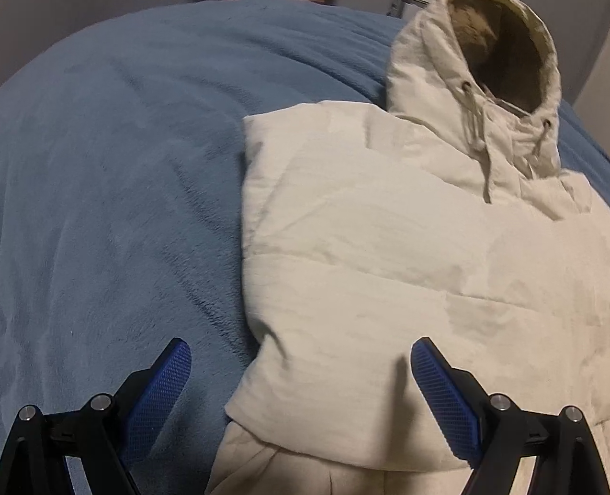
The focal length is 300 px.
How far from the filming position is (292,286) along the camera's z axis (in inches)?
5.85

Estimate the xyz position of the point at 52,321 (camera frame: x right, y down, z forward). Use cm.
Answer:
(-18.5, 5.0, 15.4)

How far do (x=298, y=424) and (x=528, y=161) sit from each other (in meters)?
0.35

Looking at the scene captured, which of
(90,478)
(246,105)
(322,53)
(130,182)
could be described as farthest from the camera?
(322,53)

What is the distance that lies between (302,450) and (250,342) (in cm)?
7.4

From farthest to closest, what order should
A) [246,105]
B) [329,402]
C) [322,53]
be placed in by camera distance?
[322,53] → [246,105] → [329,402]

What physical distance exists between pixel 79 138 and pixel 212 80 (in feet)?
0.59

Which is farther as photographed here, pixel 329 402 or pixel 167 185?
pixel 167 185

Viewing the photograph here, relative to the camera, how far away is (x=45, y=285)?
6.53 inches

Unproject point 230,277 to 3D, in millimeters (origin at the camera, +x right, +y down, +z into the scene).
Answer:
(-50, 20, 194)

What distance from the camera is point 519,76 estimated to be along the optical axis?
30.9cm

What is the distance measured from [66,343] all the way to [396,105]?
1.223 feet

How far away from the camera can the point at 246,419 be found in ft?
0.41

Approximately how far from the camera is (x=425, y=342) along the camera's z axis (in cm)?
10.5

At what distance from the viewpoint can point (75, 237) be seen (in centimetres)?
19.4

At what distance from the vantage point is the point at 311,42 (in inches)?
16.37

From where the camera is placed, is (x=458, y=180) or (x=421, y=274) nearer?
(x=421, y=274)

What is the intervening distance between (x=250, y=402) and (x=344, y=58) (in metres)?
0.46

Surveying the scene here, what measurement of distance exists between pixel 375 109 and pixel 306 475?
1.032 ft

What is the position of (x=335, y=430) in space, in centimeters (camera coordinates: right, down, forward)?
(1.4, 8.3, 11.7)

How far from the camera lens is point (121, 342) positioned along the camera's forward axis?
15.9 cm

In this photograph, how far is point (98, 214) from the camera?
20.9cm

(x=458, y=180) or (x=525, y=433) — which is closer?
(x=525, y=433)
